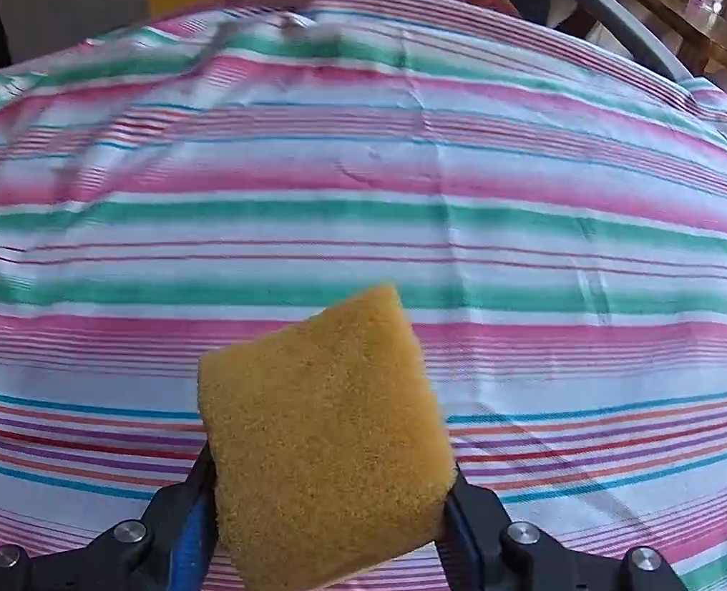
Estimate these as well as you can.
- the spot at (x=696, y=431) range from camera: 155 mm
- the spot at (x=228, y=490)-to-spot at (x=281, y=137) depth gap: 142 mm
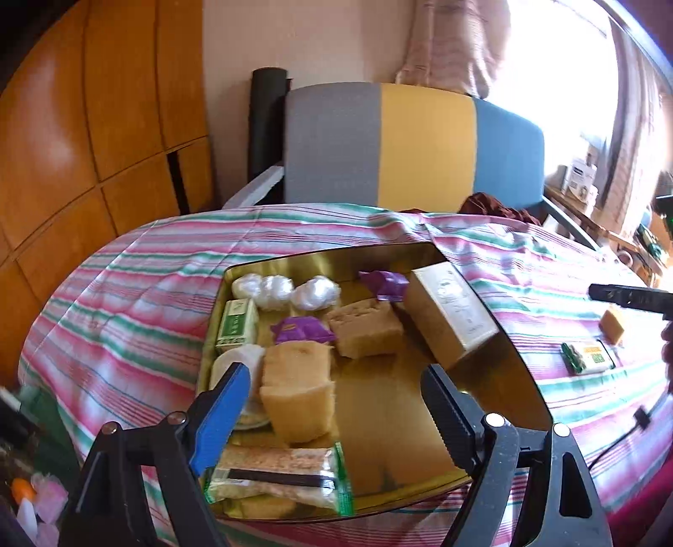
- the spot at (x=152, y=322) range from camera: 300 mm
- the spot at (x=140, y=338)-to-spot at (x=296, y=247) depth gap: 147 mm
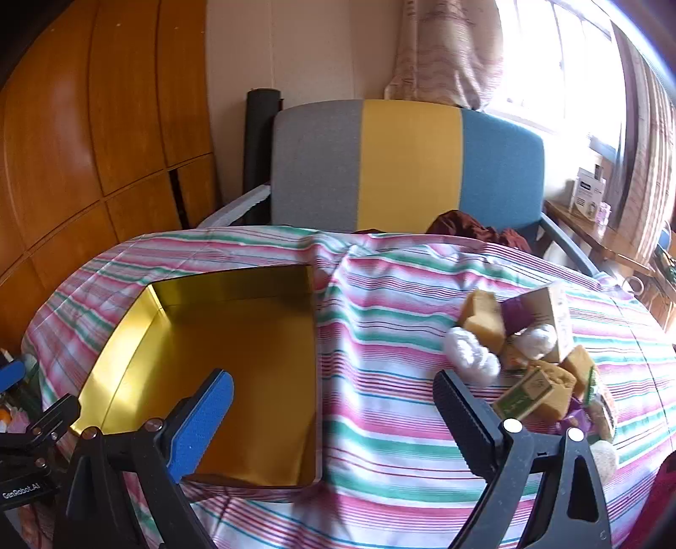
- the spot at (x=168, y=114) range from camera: 813 mm
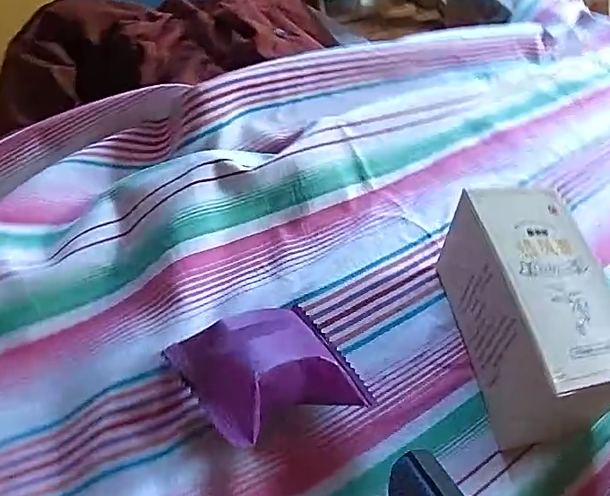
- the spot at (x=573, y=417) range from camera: 192 mm
